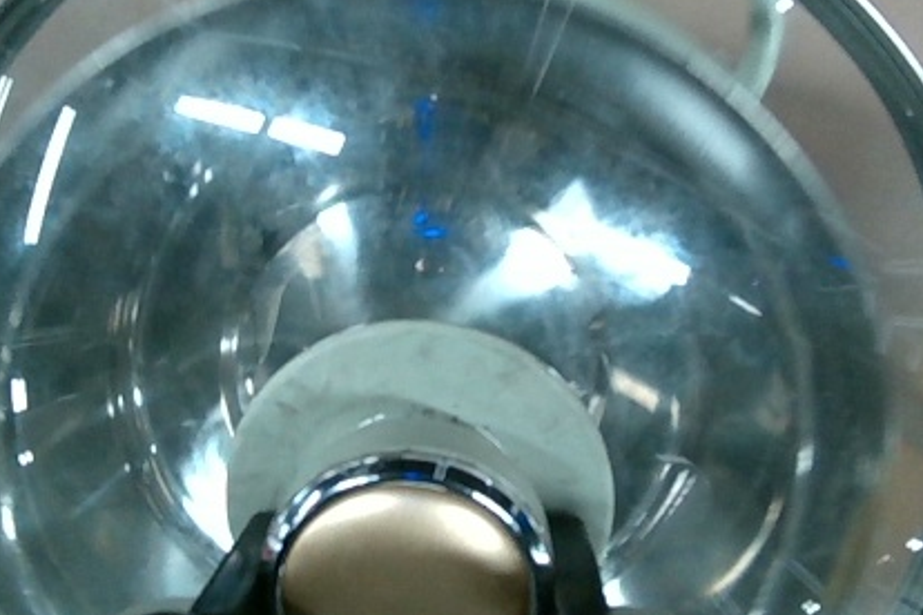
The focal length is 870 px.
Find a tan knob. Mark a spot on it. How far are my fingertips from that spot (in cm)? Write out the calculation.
Where the fingertips would meet: at (416, 592), depth ≈ 16.4 cm
Tan knob: at (406, 584), depth ≈ 13.3 cm
Forward = object depth − fingertip depth = 13.3 − 16.4 = -3.1 cm
Right of the fingertips ≈ 0.0 cm
Down from the fingertips ≈ -1.3 cm
Distance = √(forward² + right² + down²) = √((-3.1)² + 0.0² + (-1.3)²) = 3.4 cm
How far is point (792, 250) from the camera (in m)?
0.210
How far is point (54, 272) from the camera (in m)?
0.210
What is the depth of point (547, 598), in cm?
13.5
